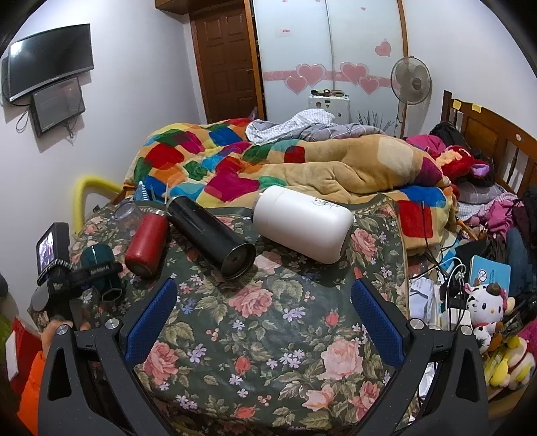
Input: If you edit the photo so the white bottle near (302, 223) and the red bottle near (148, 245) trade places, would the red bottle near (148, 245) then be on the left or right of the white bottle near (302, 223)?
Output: Right.
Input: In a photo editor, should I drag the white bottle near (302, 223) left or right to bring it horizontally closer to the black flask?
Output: Left.
